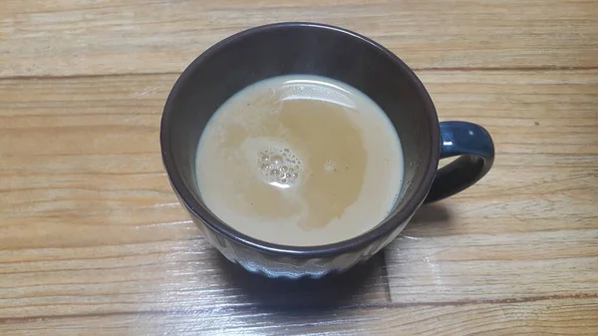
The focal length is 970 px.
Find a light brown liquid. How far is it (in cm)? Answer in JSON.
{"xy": [300, 161], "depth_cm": 39.0}
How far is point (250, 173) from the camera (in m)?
0.384
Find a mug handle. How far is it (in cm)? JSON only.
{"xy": [466, 162], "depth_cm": 37.4}
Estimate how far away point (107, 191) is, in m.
0.409
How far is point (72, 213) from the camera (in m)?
0.402
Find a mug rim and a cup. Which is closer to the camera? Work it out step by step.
Mug rim: pixel (292, 249), depth ≈ 32.7 cm
Cup: pixel (343, 68), depth ≈ 40.4 cm
Depths: 32.7 < 40.4
Closer: mug rim
